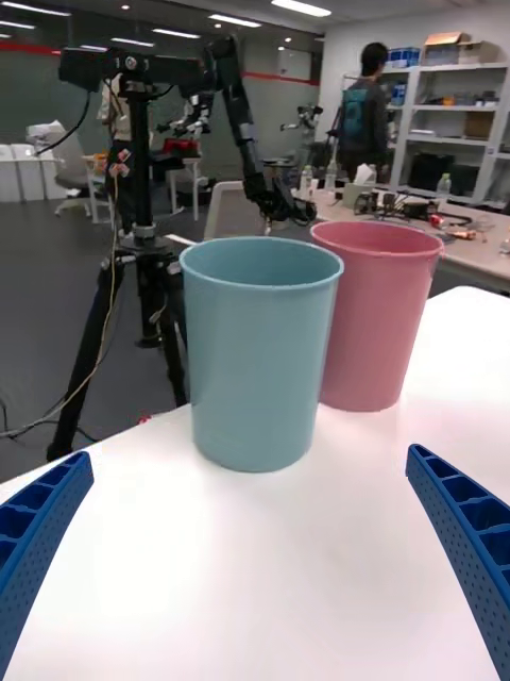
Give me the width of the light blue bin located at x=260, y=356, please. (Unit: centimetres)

approx. 14.1 centimetres

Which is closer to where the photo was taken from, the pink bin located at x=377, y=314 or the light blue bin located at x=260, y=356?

the light blue bin

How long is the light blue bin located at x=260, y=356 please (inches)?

approx. 10.6 inches

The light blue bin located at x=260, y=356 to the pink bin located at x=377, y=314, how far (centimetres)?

approx. 18.2 centimetres

